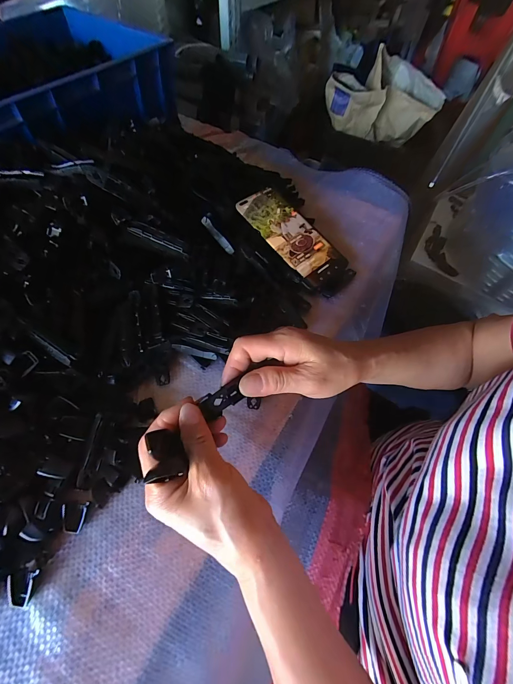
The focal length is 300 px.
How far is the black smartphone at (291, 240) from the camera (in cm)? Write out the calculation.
Edges: (246, 197), (336, 286)
Actual size across the line of sight ≈ 17.2 cm
Size in the image = √((336 - 246)² + (286 - 197)²) = 127 px
Depth = focal length × actual size / size in the image = 300 × 17.2 / 127 = 40.6 cm
